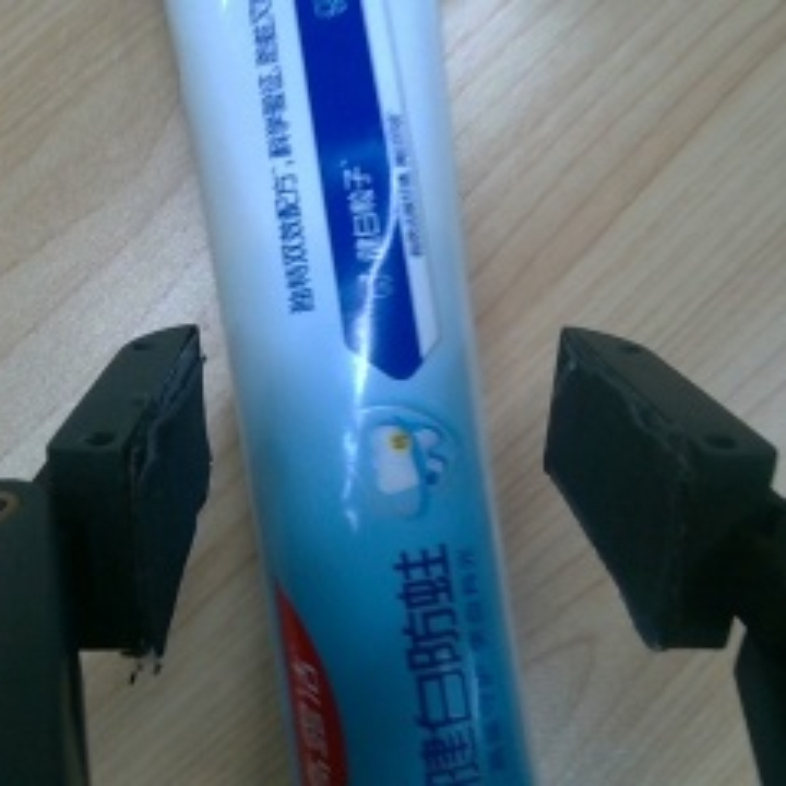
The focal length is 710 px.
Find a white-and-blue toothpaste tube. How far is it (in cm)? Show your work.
Location: (312, 73)
Endpoints: (239, 404), (473, 376)
Size in pixels = √((473 − 239)² + (404 − 376)²) = 236 px
Real size ≈ 3.5 cm
Distance = focal length × real size / size in pixels = 710 × 3.5 / 236 = 10.5 cm
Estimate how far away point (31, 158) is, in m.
0.133
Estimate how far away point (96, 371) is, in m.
0.133
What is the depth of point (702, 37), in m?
0.141
